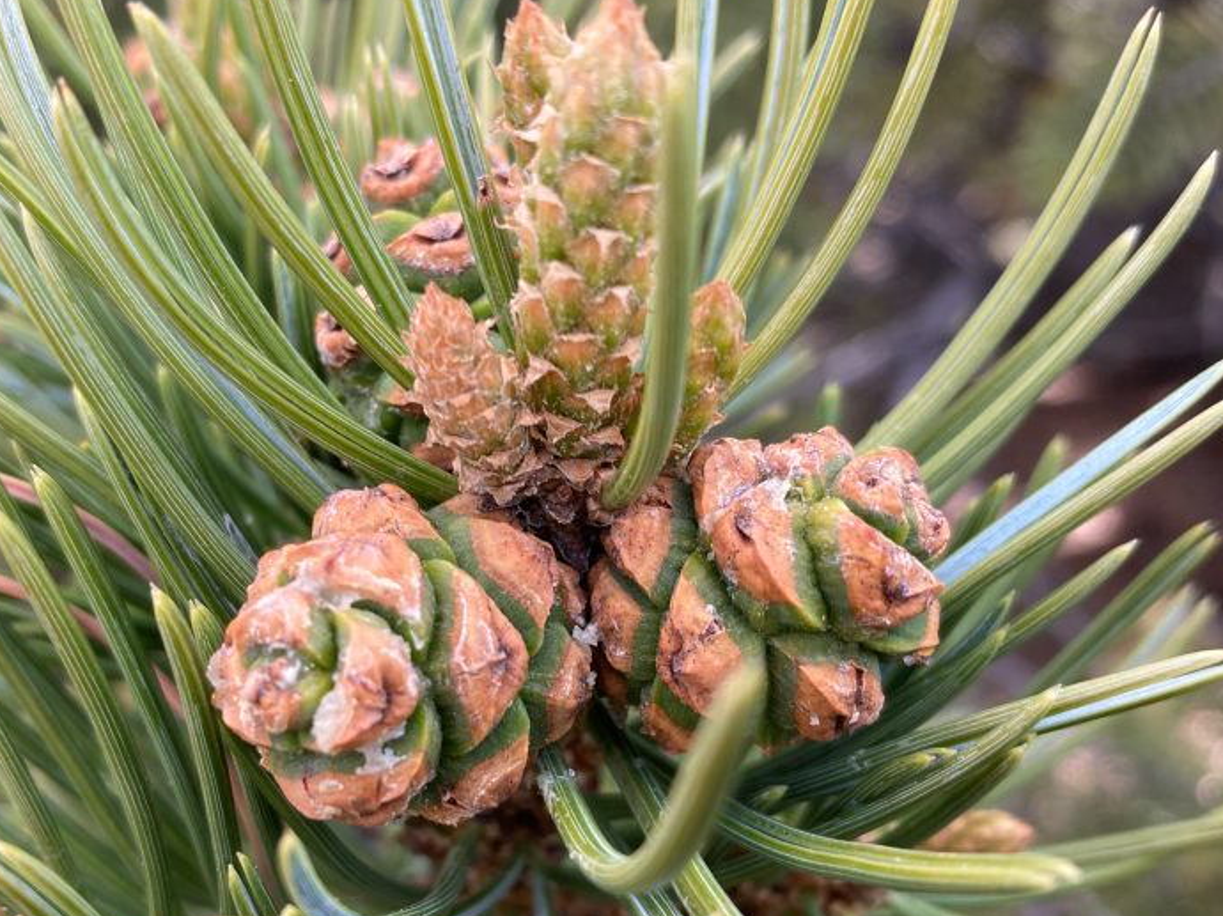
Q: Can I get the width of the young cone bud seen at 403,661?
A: Approx. 0.7 inches
